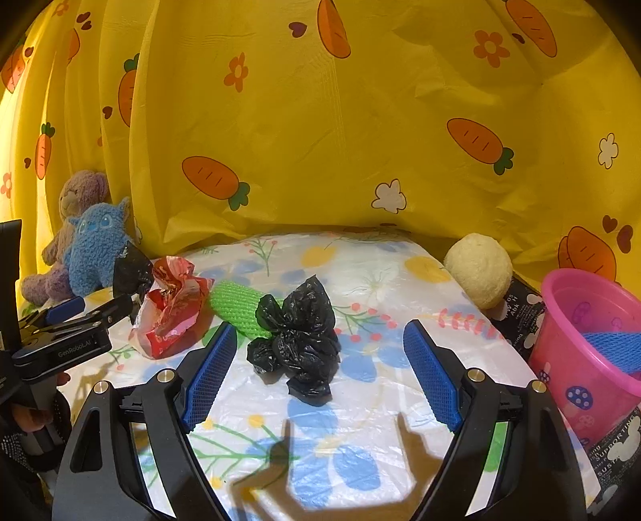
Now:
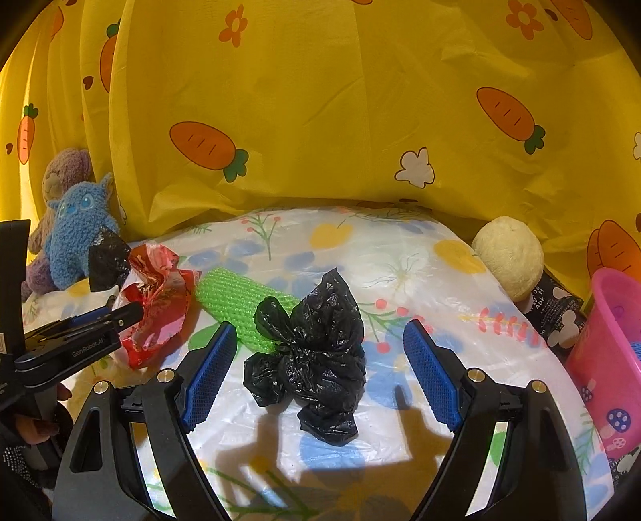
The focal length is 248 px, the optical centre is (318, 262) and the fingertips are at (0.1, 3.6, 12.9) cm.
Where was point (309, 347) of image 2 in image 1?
[294, 328]
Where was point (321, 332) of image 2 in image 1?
[303, 316]
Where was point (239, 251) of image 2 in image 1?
[242, 269]
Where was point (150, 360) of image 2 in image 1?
[170, 350]
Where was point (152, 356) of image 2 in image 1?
[171, 348]
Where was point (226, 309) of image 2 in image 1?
[233, 310]
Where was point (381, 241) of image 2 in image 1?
[360, 259]
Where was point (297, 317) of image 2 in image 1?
[286, 306]
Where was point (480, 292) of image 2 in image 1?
[443, 297]
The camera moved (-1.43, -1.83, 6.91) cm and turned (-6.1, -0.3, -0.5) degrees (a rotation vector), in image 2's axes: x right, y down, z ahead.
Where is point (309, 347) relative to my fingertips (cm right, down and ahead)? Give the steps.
In image 1: (294, 328)
Lens distortion: small
With the camera's turn undone = (294, 328) rotated by (6.1, 0.3, 0.5) degrees = (295, 300)
Disparity in y = 300 - 347 = -47 px
Pixels from centre = 300 - 262 = 38 px
Depth = (focal length * move down - pixels from centre * move ahead) / disparity = (248 * (-1.83) - 38 * 6.91) / (-47) = (-453.84 - 262.58) / (-47) = -716.42 / (-47) = 15.2 cm
Right of the camera: about -0.6 cm
Down from the camera: about 5.4 cm
Offset = (right, down, depth) - fingertips = (-0.6, 5.4, 15.2) - (0.1, 3.6, 12.9) = (-0.7, 1.8, 2.3) cm
Between the fingers? no
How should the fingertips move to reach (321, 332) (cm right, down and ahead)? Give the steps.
In image 1: (303, 316)
Lens distortion: small
With the camera's turn undone = (303, 316) rotated by (6.1, 0.3, 0.5) degrees = (304, 289)
Disparity in y = 289 - 332 = -43 px
Pixels from centre = 289 - 262 = 27 px
Depth = (focal length * move down - pixels from centre * move ahead) / disparity = (248 * (-1.83) - 27 * 6.91) / (-43) = (-453.84 - 186.57) / (-43) = -640.41 / (-43) = 14.9 cm
Right of the camera = (x - centre x) * depth / focal length = (321 - 318) * 14.9 / 248 = 0.2 cm
Down from the camera = (y - centre y) * depth / focal length = (332 - 262) * 14.9 / 248 = 4.2 cm
Offset = (right, down, depth) - fingertips = (0.2, 4.2, 14.9) - (0.1, 3.6, 12.9) = (0.1, 0.6, 2.0) cm
Between the fingers? no
